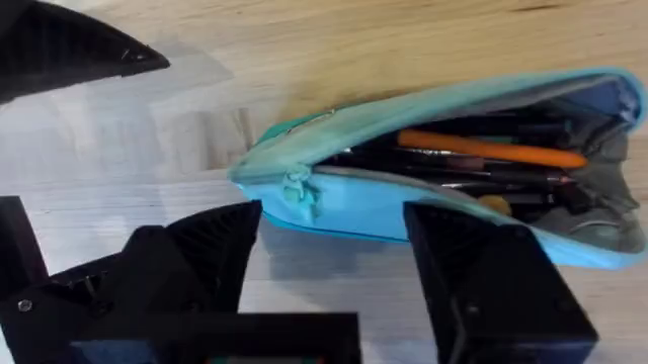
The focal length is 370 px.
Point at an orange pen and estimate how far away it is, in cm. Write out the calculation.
Pixel: (491, 148)
Opposite edges: (398, 137), (587, 162)
Apparent span = √((587 − 398)² + (162 − 137)²) = 191 px
Actual span ≈ 11.3 cm
Depth = focal length × actual span / apparent span = 370 × 11.3 / 191 = 21.9 cm
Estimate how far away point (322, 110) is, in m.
0.276
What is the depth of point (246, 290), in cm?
29.8
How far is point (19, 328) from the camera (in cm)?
16.0
